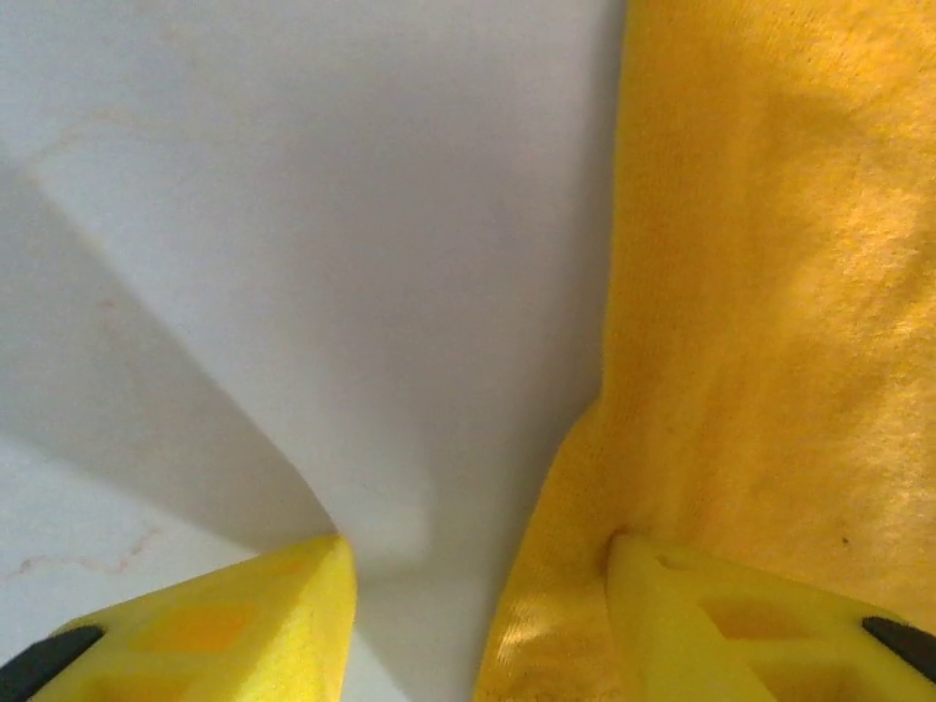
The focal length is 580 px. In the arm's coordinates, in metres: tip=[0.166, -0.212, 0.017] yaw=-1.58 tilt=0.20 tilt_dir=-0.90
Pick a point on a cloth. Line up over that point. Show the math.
Cloth: at (758, 430)
Spot straight below the gripper: (475, 553)
Error right in the picture ~ 0.045 m
Error up in the picture ~ 0.020 m
Picture right, in the arm's axes = (cos(yaw), sin(yaw)) = (cos(-1.58), sin(-1.58)) = (-0.009, -1.000)
Picture up, in the arm's axes = (-sin(yaw), cos(yaw)) = (1.000, -0.009)
Move = error right * picture right + error up * picture up = 0.045 * (-0.009, -1.000) + 0.020 * (1.000, -0.009) = (0.020, -0.045) m
Target = tip + move = (0.166, -0.212) + (0.020, -0.045) = (0.186, -0.257) m
Length of the move = sqrt(0.020**2 + (-0.045)**2) = 0.049 m
Lined up to begin with (within 0.02 m)? 0.049 >= 0.02, so no
